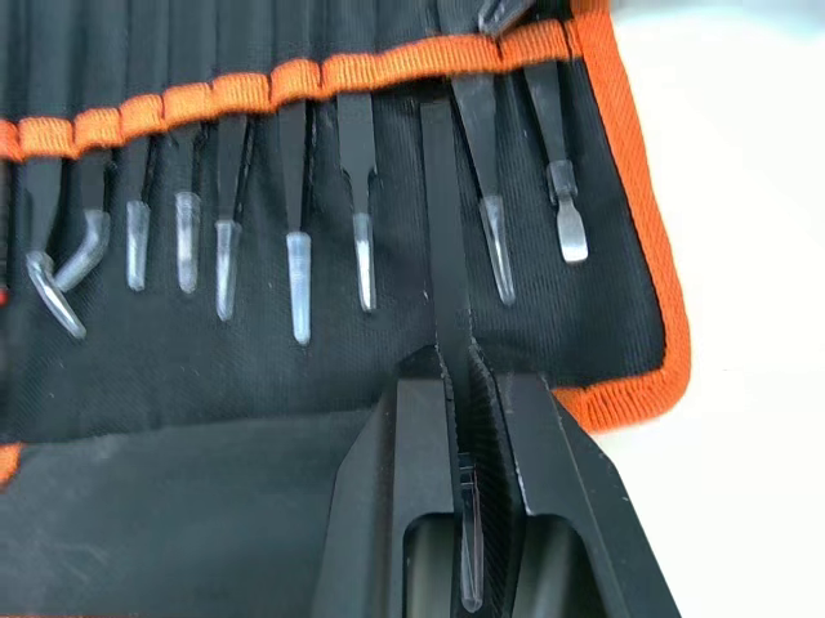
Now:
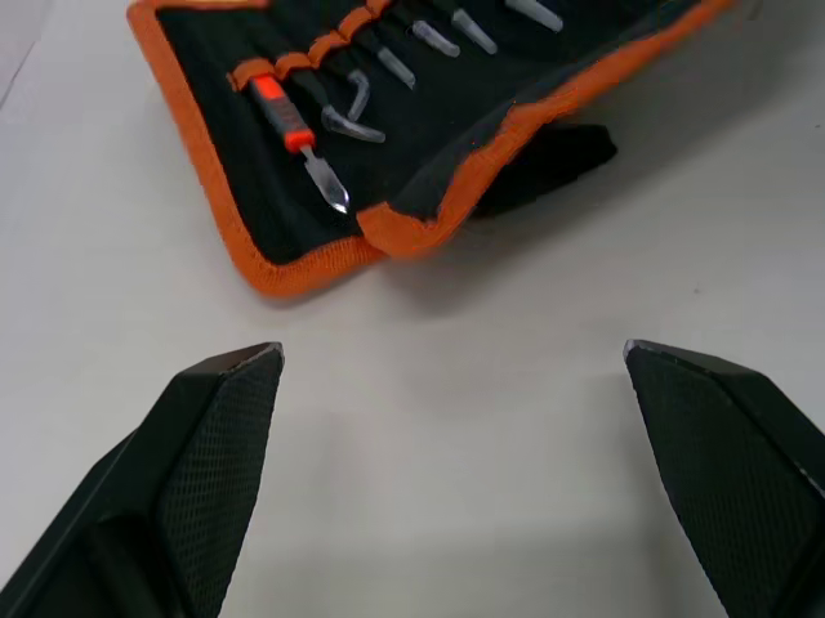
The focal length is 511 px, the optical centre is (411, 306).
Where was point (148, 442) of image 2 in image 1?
on the gripper
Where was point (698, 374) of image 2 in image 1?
on the gripper
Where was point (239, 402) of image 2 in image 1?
on the gripper
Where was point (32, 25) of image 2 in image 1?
out of view
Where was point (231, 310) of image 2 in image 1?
out of view
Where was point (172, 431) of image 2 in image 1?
on the gripper
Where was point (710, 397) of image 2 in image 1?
on the gripper
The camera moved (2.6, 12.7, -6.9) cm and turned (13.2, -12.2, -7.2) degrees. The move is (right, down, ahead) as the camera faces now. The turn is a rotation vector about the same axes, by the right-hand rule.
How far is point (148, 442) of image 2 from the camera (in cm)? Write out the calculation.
In image 1: it moves with the camera, so can't triangulate
Estimated depth: about 6.2 cm
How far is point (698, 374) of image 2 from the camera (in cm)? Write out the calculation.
In image 1: it moves with the camera, so can't triangulate
Estimated depth: about 7.6 cm
